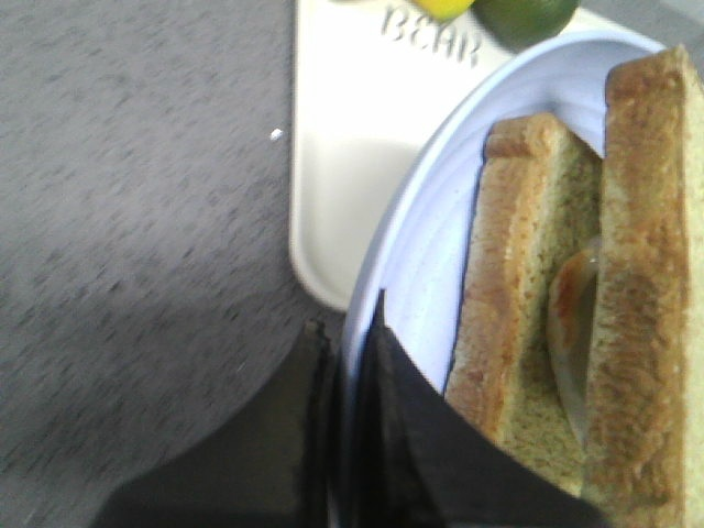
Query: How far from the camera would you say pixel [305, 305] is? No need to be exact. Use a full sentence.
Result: The distance from the camera to pixel [305, 305] is 27 cm.
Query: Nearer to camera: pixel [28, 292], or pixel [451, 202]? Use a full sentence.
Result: In the comparison between pixel [28, 292] and pixel [451, 202], the closer to the camera is pixel [451, 202].
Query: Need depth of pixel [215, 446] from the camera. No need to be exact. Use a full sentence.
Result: The estimated depth of pixel [215, 446] from the camera is 7 cm.
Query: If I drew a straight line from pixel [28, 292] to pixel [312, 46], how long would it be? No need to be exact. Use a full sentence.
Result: From pixel [28, 292] to pixel [312, 46] it is 20 cm.
